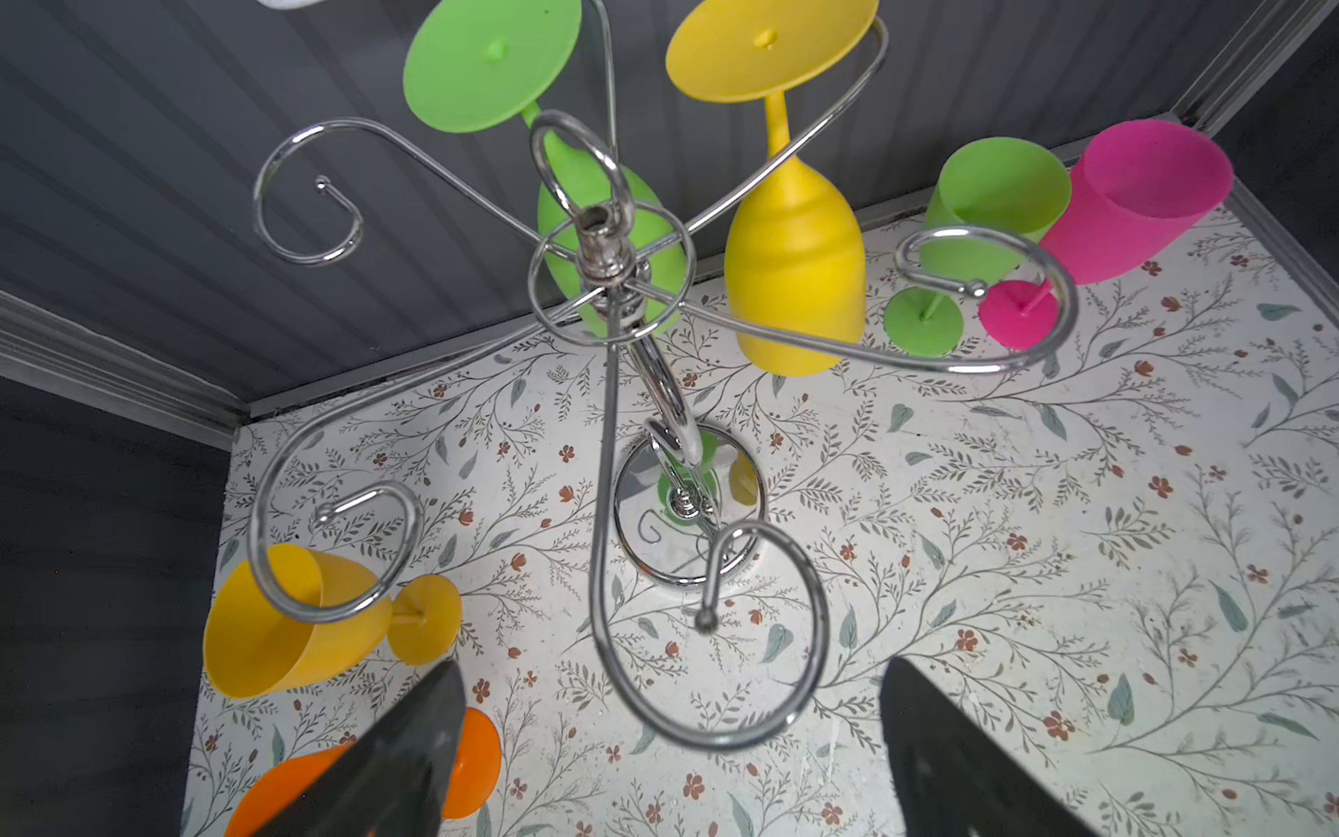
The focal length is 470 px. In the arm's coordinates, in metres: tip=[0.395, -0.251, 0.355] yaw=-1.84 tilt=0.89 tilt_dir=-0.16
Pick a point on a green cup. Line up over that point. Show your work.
Green cup: pixel (1001, 187)
Spot straight below the gripper: (722, 655)
Error right in the picture: about 0.238 m
Error up in the picture: about 0.305 m
Picture right, in the arm's axes = (cos(yaw), sin(yaw)) = (cos(-1.84), sin(-1.84)) = (-0.266, -0.964)
Picture up, in the arm's axes = (-sin(yaw), cos(yaw)) = (0.964, -0.266)
Move = error right * picture right + error up * picture up = 0.238 * (-0.266, -0.964) + 0.305 * (0.964, -0.266) = (0.231, -0.311) m
Goal = tip + move = (0.395, -0.251) + (0.231, -0.311) = (0.626, -0.562) m
Length of the move = sqrt(0.231^2 + (-0.311)^2) = 0.387 m
Already lined up (within 0.02 m)? 0.387 >= 0.02, so no
